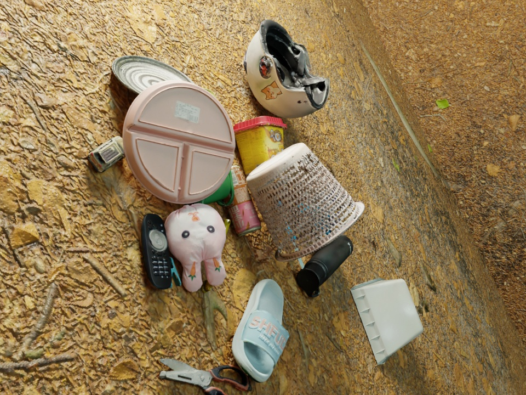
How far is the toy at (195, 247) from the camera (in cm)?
92.8
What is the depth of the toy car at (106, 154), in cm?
86.7
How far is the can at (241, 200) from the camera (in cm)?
109.0
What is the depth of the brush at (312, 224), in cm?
131.9
